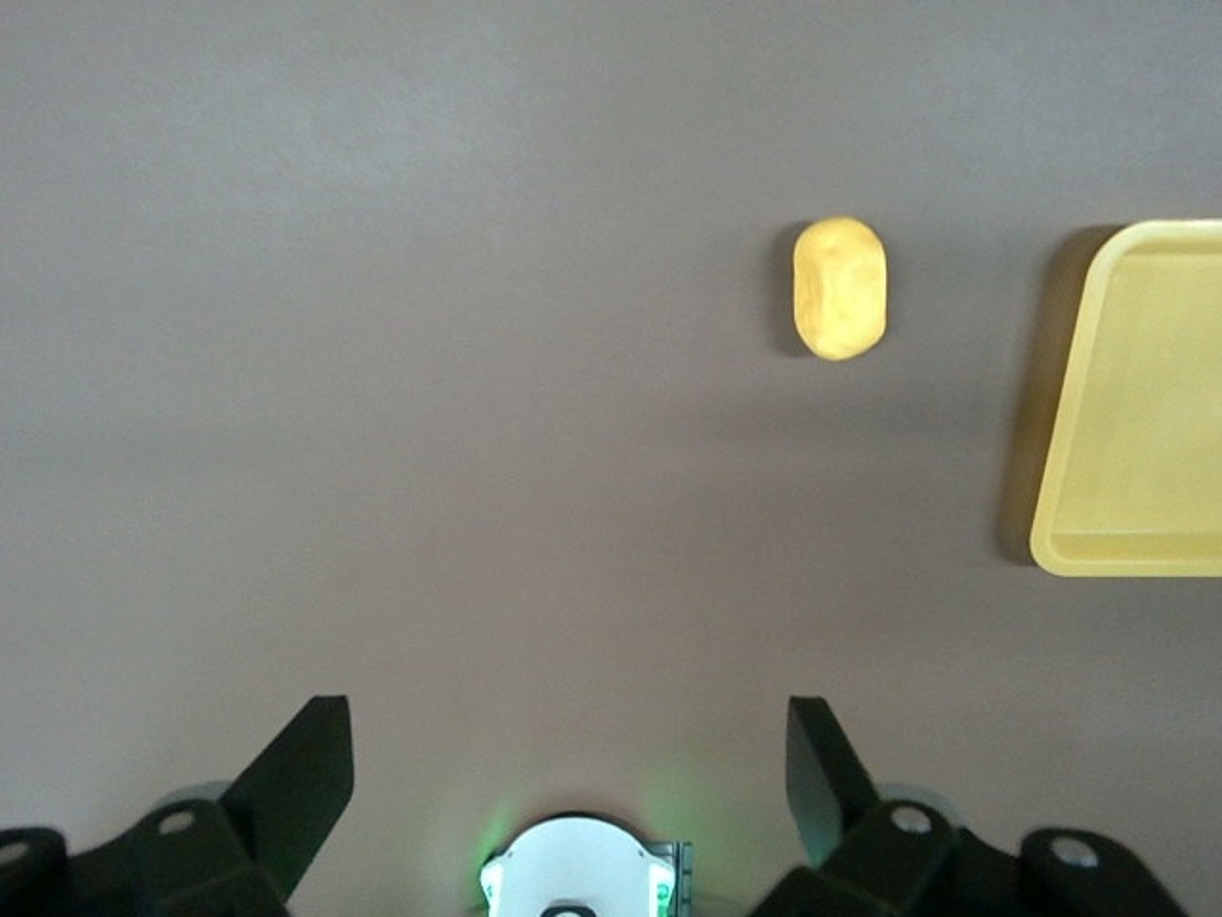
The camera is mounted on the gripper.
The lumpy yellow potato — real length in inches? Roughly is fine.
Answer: My estimate is 3 inches.
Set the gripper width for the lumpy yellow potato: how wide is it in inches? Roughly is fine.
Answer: Looks like 2 inches.
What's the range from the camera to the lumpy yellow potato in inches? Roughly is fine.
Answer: Looks like 18 inches.
